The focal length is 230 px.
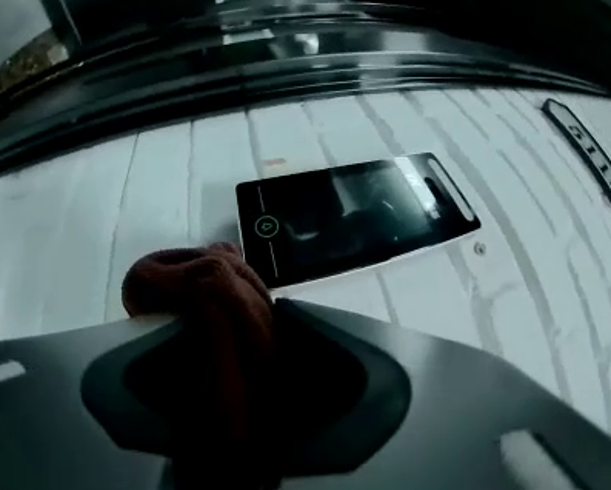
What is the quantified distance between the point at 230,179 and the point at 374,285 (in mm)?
133

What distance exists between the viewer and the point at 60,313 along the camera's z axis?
0.120 metres

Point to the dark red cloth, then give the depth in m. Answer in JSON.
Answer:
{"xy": [203, 301], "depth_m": 0.099}

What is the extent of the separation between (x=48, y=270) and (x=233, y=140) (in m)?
0.207

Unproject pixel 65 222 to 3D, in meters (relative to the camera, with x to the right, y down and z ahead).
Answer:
(-0.215, -0.008, 0.144)

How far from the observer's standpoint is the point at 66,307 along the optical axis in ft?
0.403

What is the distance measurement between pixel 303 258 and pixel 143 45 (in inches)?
65.20

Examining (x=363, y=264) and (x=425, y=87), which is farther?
(x=425, y=87)

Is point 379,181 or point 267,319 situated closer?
point 267,319

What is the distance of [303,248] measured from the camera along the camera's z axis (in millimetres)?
133

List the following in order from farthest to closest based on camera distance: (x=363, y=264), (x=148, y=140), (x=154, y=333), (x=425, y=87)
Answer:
(x=425, y=87), (x=148, y=140), (x=363, y=264), (x=154, y=333)

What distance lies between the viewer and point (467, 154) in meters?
0.208

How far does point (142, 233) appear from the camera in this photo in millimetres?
151

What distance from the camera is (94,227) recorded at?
0.147 meters

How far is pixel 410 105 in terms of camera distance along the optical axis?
23.2 centimetres

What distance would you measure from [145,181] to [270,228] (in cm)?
13.0

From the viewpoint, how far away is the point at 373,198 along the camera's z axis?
5.91 inches

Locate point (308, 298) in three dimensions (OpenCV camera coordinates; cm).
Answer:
(0.2, 3.3, 14.7)
